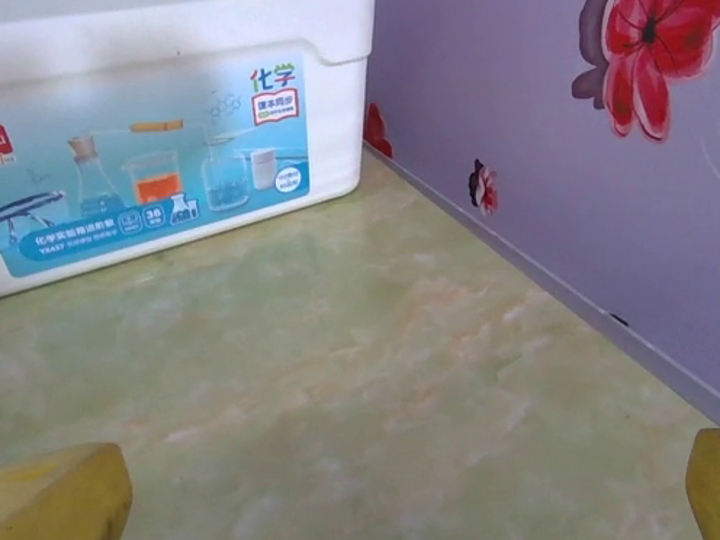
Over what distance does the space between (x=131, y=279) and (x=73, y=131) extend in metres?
0.094

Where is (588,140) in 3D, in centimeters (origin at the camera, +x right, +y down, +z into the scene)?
(14.5, -8.2, 34.6)

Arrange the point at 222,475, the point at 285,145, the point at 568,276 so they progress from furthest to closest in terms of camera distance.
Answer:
the point at 568,276 > the point at 285,145 > the point at 222,475

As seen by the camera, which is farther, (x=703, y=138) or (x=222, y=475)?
(x=703, y=138)

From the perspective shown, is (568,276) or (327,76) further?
(568,276)

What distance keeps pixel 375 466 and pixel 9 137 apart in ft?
0.766

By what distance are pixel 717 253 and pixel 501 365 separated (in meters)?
0.136

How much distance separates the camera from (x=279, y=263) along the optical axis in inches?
14.04

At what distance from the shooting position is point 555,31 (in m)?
0.342

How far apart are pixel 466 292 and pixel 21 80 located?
0.250m

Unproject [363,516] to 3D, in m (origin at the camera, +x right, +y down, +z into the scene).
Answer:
(0.002, 0.095, 0.222)

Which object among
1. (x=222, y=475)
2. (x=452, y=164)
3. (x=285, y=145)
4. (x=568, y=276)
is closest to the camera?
(x=222, y=475)

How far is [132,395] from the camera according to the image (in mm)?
275

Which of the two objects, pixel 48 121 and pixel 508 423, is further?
pixel 48 121

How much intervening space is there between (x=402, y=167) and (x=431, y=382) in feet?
1.073

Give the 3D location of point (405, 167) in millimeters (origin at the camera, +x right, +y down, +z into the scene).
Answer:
(46, -102, 560)

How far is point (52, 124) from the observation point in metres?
0.287

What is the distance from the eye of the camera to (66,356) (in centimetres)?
29.8

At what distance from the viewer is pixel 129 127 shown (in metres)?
0.306

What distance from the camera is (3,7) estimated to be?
0.244 metres

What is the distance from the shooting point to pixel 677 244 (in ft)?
1.030

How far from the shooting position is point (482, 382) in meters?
0.272

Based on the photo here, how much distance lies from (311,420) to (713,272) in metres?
0.230
